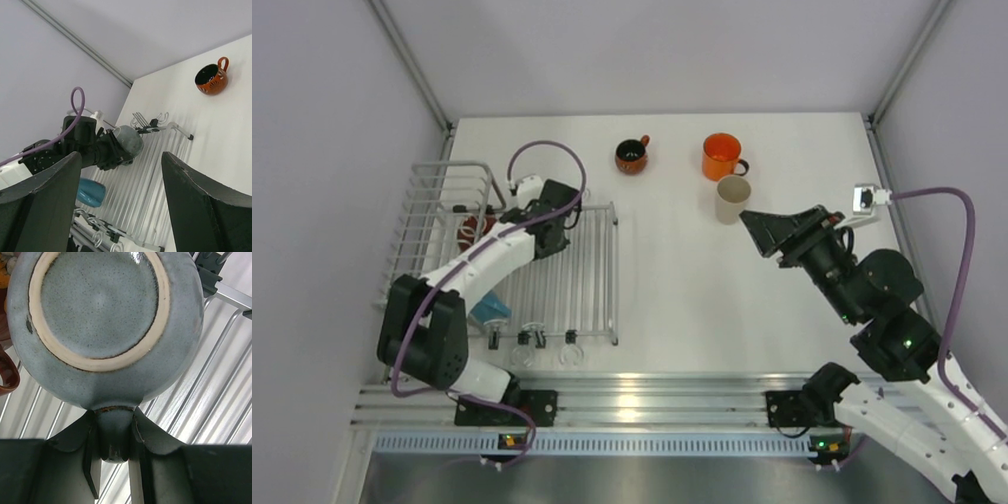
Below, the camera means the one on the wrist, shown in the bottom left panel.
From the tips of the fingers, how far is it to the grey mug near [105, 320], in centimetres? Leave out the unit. 8.4
